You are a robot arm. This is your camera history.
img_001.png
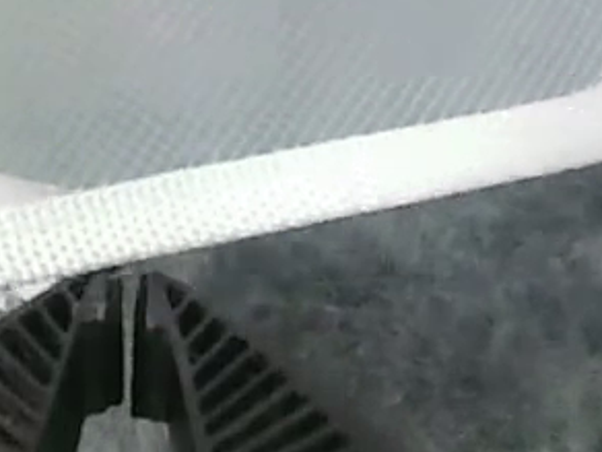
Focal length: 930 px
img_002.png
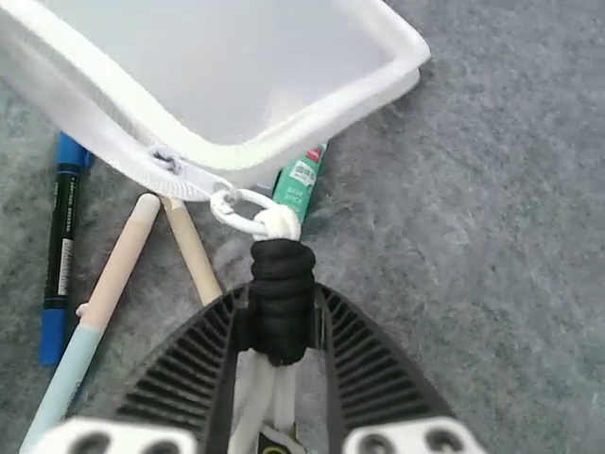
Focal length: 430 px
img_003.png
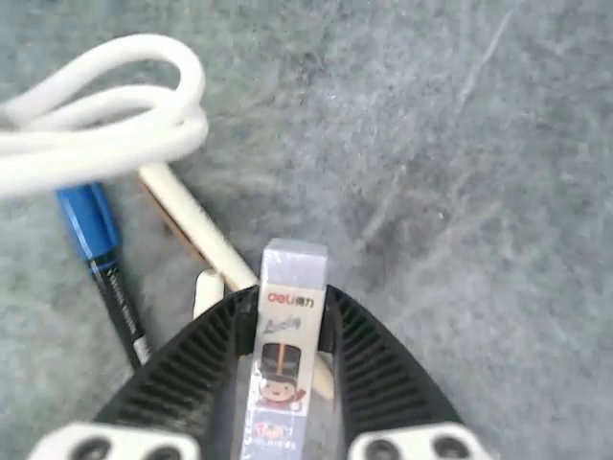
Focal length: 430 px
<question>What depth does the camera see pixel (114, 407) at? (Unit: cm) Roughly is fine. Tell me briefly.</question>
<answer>The distance between the lens and pixel (114, 407) is 8 cm.</answer>
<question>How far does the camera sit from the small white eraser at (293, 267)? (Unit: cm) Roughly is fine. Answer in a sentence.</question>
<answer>The z-distance from the camera to the small white eraser at (293, 267) is 12 cm.</answer>
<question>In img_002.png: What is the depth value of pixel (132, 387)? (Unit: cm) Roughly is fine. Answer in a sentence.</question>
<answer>Seen from the camera, pixel (132, 387) lies at a depth of 8 cm.</answer>
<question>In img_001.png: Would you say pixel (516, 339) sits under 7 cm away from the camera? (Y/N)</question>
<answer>N</answer>
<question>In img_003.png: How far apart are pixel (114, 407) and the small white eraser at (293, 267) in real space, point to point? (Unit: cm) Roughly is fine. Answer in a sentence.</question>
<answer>In the real scene, pixel (114, 407) and the small white eraser at (293, 267) are separated by 6 cm, point to point.</answer>
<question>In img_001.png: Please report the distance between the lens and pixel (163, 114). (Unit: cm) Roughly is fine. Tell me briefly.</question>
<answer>The depth of pixel (163, 114) is 15 cm.</answer>
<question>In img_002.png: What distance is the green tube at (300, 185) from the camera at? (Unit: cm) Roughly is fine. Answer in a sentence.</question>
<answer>The green tube at (300, 185) is at a depth of 23 cm.</answer>
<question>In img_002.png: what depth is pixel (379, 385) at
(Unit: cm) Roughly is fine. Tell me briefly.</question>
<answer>Pixel (379, 385) has a depth from the camera of 9 cm.</answer>
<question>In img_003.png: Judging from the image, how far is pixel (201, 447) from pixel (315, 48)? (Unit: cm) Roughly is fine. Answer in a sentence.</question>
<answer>The segment joining pixel (201, 447) and pixel (315, 48) has a length of 13 cm.</answer>
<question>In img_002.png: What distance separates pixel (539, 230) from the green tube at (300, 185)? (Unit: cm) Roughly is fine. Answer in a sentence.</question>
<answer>The green tube at (300, 185) lies at a distance from pixel (539, 230) of about 15 cm.</answer>
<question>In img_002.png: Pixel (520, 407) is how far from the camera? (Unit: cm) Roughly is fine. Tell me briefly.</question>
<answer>Pixel (520, 407) is at a depth of 22 cm.</answer>
